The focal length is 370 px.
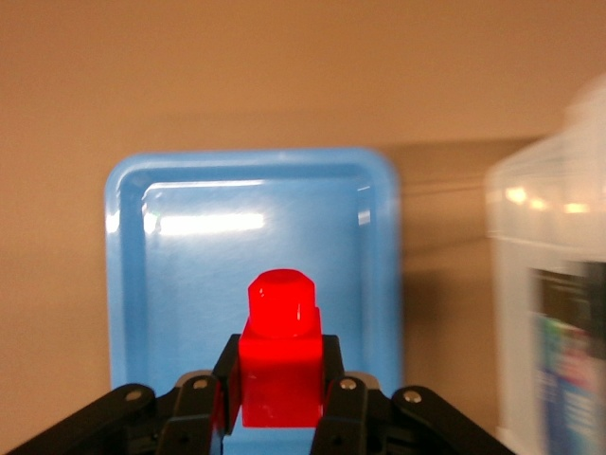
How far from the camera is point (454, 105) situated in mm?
358

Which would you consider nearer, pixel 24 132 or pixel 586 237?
pixel 586 237

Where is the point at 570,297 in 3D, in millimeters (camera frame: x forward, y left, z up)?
(219, -160, -40)

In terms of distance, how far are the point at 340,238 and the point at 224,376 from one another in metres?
0.246

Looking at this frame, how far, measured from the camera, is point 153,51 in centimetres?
35.6

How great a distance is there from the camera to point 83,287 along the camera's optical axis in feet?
1.182

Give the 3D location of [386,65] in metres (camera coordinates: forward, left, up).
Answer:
(0.357, -0.079, 0.162)

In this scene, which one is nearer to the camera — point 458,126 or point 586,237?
point 586,237

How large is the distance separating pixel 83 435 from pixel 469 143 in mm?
370

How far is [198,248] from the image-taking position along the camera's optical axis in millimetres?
359

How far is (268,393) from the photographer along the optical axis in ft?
0.441

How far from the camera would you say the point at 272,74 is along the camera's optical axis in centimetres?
35.7

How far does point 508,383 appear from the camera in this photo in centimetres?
34.7

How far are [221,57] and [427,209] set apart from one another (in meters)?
0.250

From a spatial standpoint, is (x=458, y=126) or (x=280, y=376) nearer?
(x=280, y=376)

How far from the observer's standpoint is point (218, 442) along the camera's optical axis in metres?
0.101

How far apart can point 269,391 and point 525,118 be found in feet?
1.190

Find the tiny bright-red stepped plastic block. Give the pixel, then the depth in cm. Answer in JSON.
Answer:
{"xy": [280, 360], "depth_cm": 13.2}
